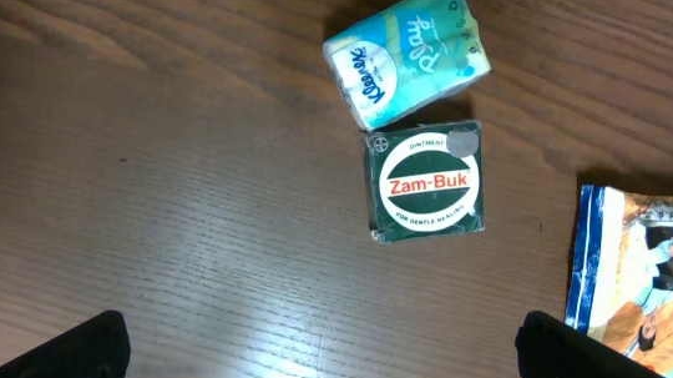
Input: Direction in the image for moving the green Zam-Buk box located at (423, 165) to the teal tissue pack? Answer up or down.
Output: up
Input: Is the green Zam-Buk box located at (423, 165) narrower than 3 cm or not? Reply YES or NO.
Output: NO
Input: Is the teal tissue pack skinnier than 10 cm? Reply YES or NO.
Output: YES
